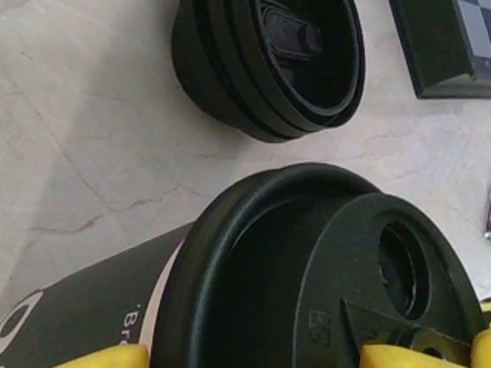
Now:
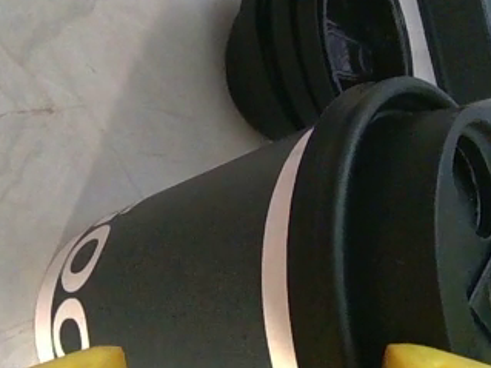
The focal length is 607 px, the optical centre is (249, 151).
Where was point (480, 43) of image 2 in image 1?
[447, 21]
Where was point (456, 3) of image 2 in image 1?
out of view
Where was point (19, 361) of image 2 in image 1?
out of view
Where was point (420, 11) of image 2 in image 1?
out of view
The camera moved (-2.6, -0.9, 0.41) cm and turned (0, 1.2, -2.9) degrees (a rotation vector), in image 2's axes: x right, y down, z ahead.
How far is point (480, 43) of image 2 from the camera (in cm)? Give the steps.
Match in image 1: (447, 21)
Lens distortion: small
Corrected for the turn = (447, 21) rotated by (0, -1.2, 2.9) degrees = (439, 32)
Disparity in x = 439 − 480 = -41 px
Pixels from centre = 439 − 249 = 190 px
Depth = (focal length × move right − pixels from centre × move ahead) / disparity = (607 × (-2.6) − 190 × 0.41) / (-41) = (-1578.2 − 77.9) / (-41) = -1656.1 / (-41) = 40.4 cm
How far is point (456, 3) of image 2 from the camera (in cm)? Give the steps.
Match in image 1: out of view, so can't triangulate
Depth ≈ 41.6 cm
